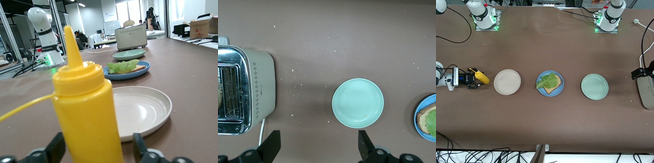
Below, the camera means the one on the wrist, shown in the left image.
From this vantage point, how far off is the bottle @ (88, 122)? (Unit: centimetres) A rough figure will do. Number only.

10

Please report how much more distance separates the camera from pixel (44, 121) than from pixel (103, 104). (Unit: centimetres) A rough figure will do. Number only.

25

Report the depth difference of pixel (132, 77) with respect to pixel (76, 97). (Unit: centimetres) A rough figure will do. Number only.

43

